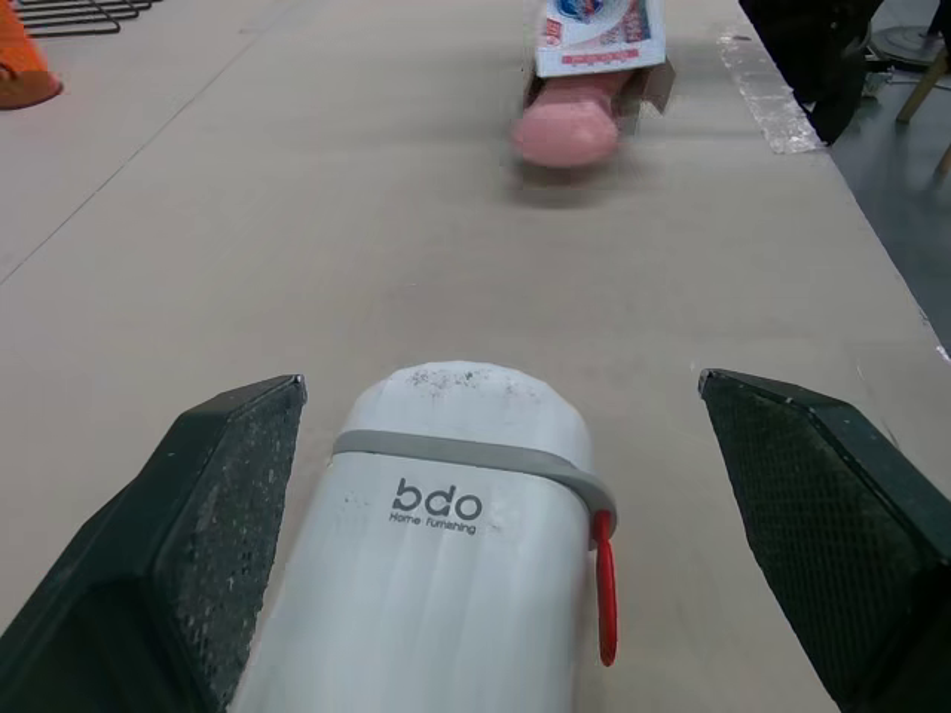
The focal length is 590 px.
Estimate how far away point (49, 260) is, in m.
0.270
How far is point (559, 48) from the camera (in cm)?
27.6
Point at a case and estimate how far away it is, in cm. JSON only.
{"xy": [439, 565], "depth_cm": 11.3}
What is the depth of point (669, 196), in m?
0.272
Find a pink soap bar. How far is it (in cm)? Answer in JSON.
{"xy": [565, 125], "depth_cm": 27.1}
